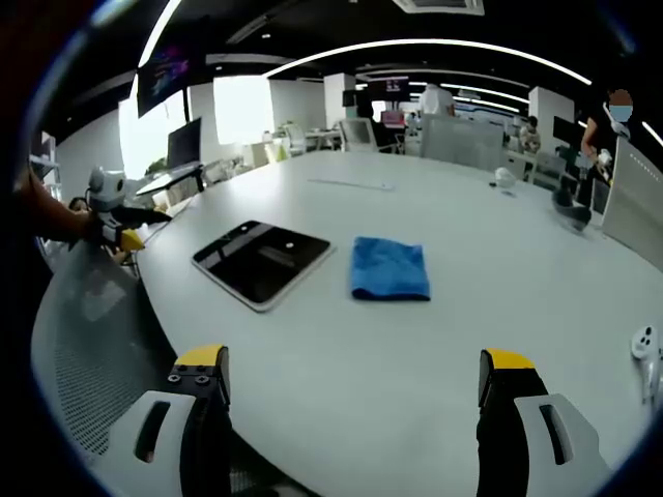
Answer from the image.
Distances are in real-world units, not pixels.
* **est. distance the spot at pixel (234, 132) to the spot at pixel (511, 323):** 230.9 inches
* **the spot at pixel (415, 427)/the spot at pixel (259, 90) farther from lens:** The spot at pixel (259, 90)
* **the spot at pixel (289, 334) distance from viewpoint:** 8.4 inches
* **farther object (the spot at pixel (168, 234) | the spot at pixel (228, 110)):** The spot at pixel (228, 110)
